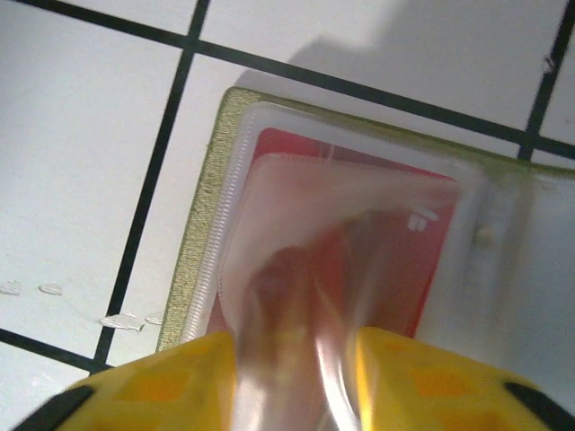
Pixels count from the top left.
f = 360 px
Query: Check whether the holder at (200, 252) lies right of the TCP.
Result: no
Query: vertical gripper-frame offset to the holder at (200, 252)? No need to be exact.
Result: up: 0.02 meters
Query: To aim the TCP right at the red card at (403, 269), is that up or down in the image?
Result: up
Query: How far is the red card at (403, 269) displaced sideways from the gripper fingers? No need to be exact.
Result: right: 0.03 meters
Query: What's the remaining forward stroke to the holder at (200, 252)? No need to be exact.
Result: 0.02 meters
